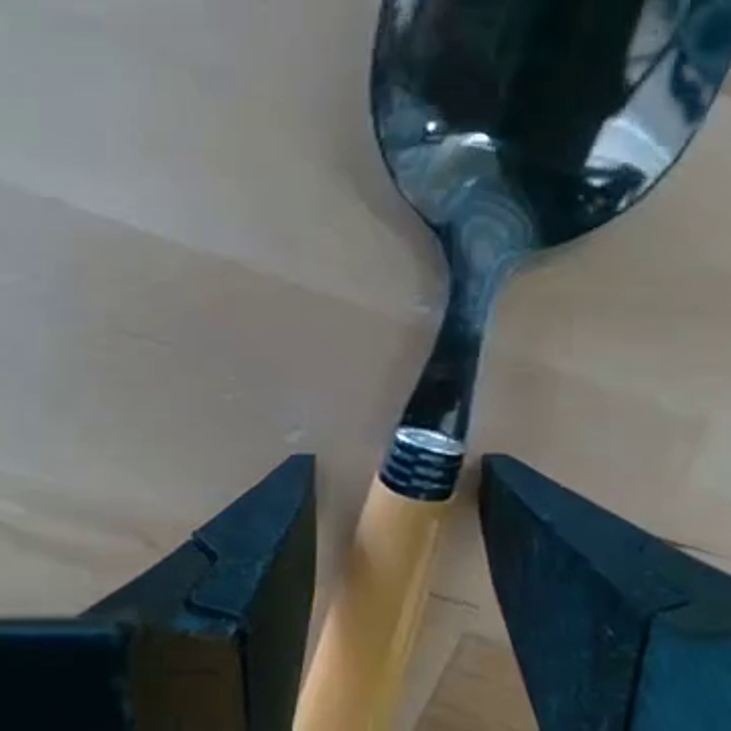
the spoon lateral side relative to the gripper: right
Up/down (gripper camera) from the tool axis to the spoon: up
